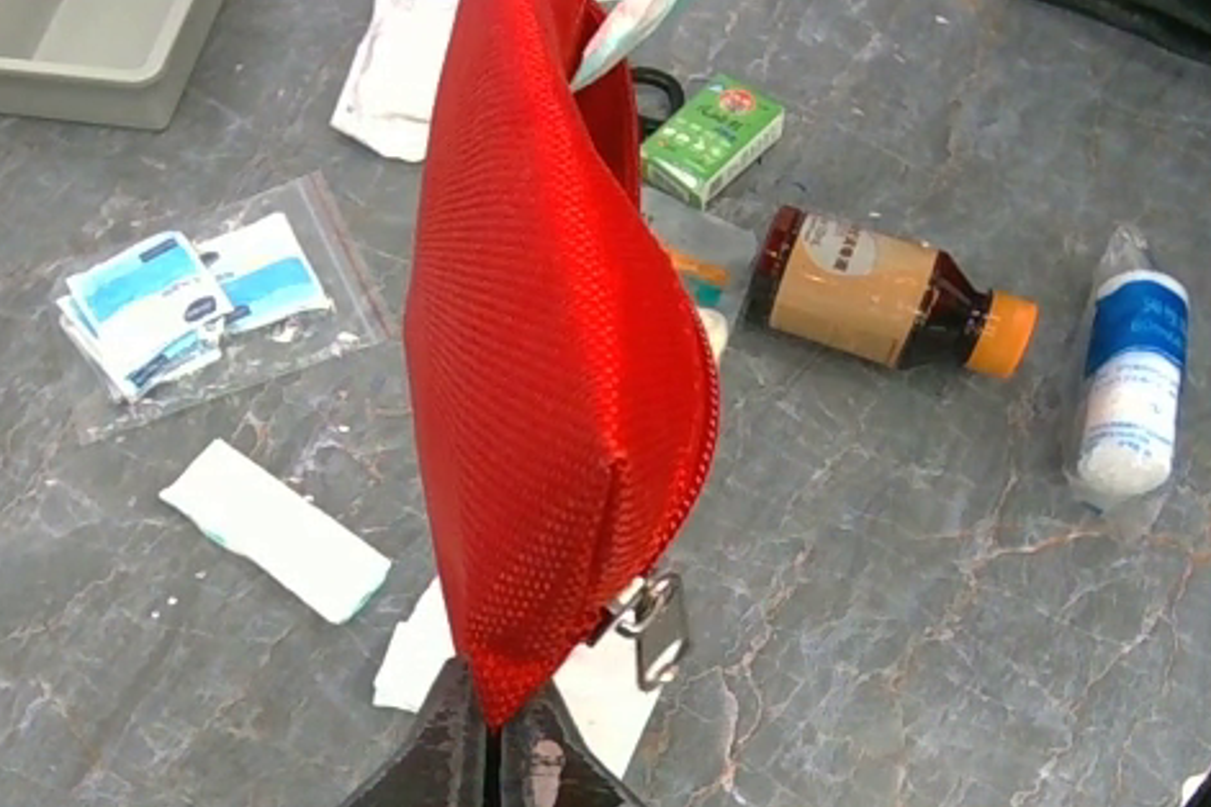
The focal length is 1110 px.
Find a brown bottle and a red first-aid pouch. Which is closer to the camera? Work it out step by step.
Brown bottle: pixel (860, 291), depth ≈ 39.1 cm
Red first-aid pouch: pixel (564, 384), depth ≈ 10.2 cm
Compare the depths: 10.2 < 39.1
Closer: red first-aid pouch
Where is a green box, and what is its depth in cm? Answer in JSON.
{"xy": [716, 137], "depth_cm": 45.1}
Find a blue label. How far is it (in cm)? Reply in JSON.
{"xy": [1140, 317], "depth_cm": 39.2}
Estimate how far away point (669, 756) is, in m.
0.36
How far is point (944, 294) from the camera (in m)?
0.39
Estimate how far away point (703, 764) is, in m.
0.36
